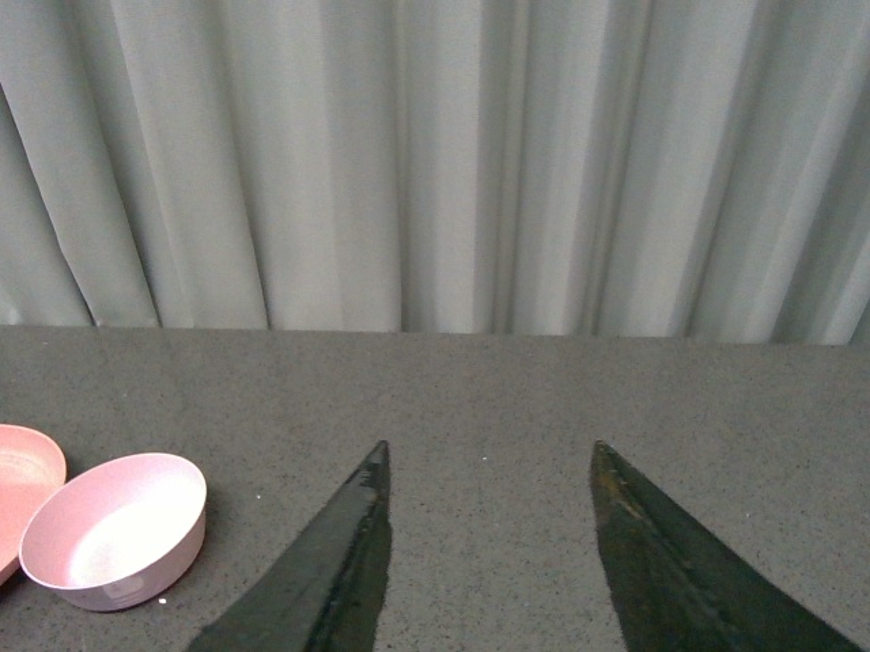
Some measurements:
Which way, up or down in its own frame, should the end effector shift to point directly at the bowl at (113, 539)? Down
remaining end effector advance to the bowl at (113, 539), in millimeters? ~204 millimeters
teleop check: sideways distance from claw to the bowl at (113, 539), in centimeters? Left: 26.0 centimeters
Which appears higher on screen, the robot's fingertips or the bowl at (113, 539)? The robot's fingertips
